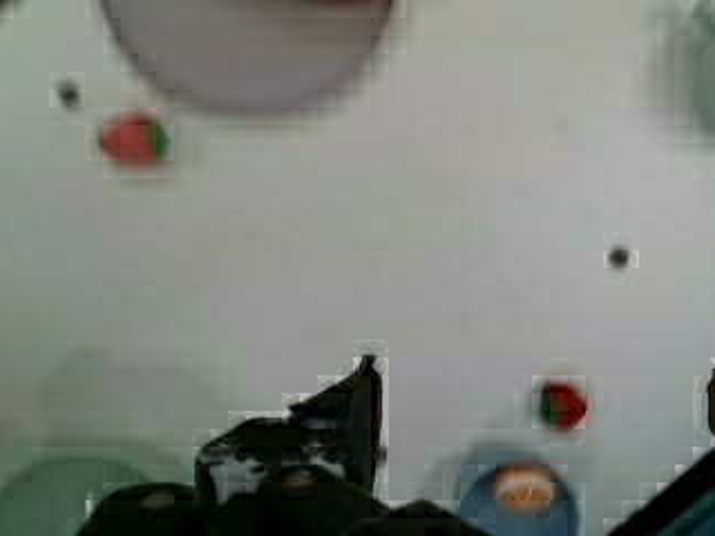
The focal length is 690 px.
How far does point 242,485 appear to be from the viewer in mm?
107

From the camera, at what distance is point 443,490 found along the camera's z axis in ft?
1.781

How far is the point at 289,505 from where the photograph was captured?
0.319ft

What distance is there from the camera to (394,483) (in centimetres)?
54.5

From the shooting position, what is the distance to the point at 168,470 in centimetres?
55.4

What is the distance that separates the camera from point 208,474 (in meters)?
0.109

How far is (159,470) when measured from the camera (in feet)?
1.814

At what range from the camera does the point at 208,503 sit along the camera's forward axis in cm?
10.0
